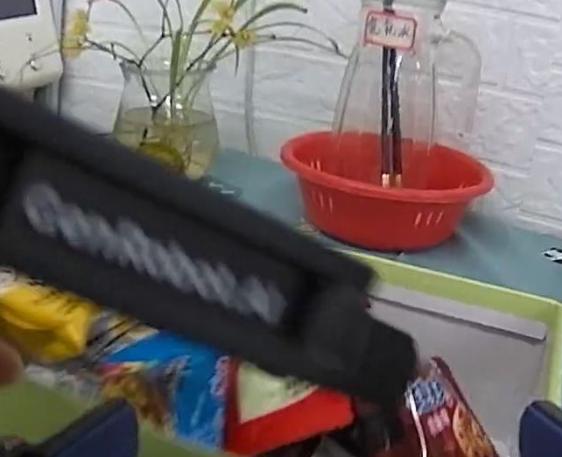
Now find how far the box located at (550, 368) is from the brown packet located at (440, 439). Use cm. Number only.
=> 6.4
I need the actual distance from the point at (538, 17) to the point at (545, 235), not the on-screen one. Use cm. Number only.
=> 21.2
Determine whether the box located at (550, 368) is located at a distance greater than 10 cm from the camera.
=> yes
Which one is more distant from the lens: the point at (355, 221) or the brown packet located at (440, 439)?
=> point at (355, 221)
